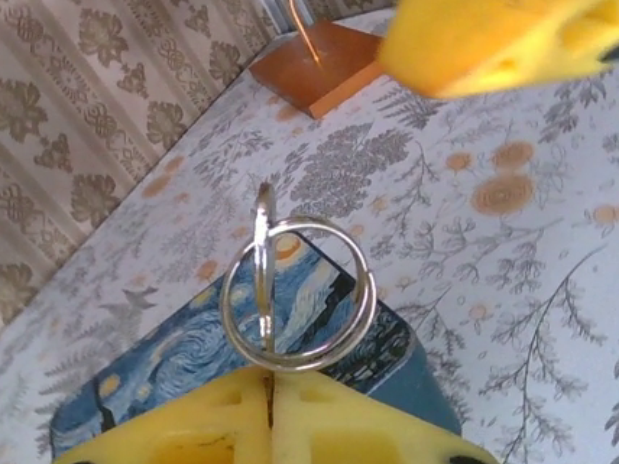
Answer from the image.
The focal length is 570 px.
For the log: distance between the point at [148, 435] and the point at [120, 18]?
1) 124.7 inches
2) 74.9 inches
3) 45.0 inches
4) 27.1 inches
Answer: 4
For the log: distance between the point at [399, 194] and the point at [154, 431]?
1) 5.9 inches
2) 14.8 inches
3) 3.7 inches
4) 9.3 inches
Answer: 2
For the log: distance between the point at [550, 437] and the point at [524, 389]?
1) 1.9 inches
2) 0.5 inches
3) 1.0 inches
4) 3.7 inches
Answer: 3
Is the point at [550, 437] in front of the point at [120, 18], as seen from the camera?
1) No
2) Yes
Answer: 2
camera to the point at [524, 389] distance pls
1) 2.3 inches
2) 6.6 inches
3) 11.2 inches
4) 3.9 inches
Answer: 3
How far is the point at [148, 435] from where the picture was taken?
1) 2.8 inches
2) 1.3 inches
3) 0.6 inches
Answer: 1
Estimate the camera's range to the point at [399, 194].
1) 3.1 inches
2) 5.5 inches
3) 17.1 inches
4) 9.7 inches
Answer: 3
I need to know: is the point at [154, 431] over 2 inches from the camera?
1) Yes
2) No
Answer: 1
